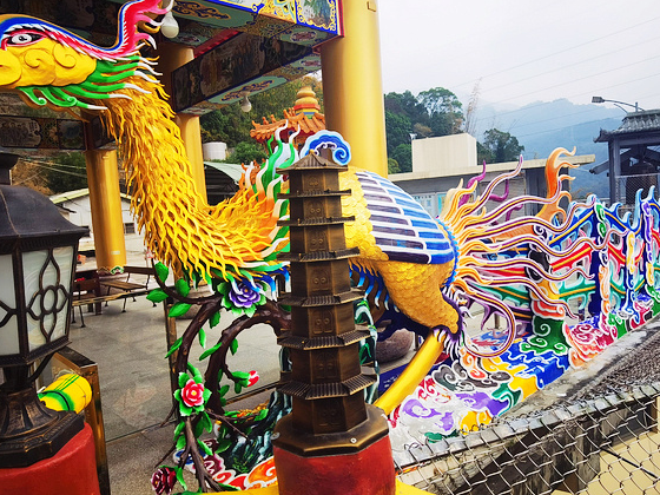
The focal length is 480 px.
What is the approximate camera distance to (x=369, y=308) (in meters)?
3.40

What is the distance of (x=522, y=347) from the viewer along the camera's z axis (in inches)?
160

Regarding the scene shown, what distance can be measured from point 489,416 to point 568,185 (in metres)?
8.24

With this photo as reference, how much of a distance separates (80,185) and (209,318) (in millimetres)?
18112

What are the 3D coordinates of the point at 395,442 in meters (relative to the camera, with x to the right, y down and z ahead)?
(0.40, 1.19, 2.89)

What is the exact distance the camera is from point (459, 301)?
3714mm

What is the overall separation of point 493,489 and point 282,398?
178 centimetres

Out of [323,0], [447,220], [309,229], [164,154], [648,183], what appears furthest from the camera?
[648,183]

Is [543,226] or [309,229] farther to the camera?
[543,226]

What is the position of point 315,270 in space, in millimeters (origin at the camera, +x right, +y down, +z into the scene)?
(-27, 45, 928)

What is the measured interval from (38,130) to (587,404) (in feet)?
33.6

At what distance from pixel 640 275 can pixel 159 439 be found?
482 cm

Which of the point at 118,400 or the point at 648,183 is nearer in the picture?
the point at 118,400

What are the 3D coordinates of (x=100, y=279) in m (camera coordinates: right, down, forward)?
(-3.52, 0.50, 7.56)

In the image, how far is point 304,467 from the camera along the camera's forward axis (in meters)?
0.87

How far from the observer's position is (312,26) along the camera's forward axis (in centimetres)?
473

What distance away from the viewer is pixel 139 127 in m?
2.57

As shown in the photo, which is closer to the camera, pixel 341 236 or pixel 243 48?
pixel 341 236

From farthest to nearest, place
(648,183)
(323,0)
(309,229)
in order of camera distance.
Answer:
(648,183)
(323,0)
(309,229)

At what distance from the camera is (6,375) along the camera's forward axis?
99 centimetres

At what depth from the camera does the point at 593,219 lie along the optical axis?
4291mm

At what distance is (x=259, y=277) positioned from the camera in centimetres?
285

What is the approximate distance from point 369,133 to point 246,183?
2449 millimetres
